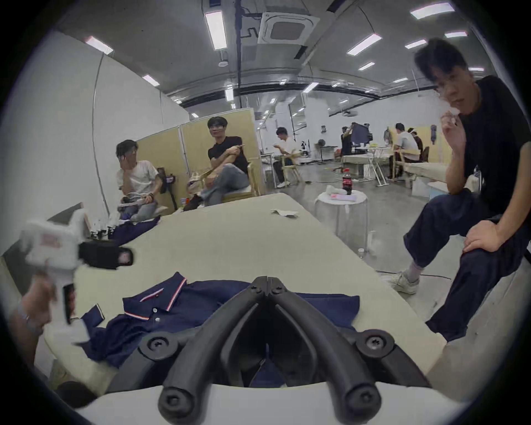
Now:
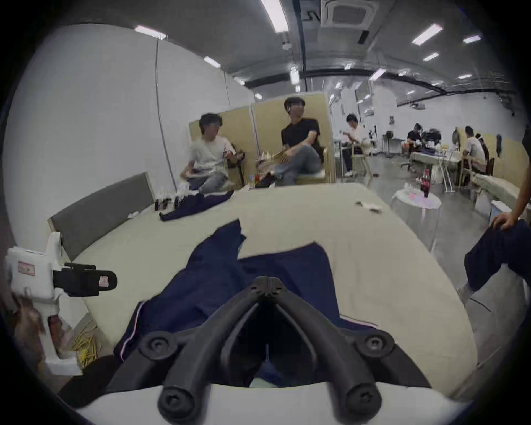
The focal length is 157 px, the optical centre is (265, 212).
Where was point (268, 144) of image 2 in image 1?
[199, 164]
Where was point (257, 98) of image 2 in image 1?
[193, 116]
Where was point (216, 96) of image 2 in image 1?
[151, 118]
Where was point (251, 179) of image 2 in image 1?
[182, 202]
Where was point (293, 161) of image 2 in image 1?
[218, 181]
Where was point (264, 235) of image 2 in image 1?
[180, 256]
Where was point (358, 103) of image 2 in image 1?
[292, 117]
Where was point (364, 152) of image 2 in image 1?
[294, 162]
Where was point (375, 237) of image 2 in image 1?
[286, 243]
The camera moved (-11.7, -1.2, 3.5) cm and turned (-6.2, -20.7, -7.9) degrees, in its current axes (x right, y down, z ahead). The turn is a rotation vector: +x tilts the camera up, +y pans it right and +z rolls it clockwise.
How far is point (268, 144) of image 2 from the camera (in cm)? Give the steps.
Same point in image 1: (199, 164)
Lens distortion: too large to triangulate
Depth by eye ≈ 197.5 cm
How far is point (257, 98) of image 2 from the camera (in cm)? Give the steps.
Same point in image 1: (193, 116)
Lens distortion: too large to triangulate
Depth by eye ≈ 568.3 cm
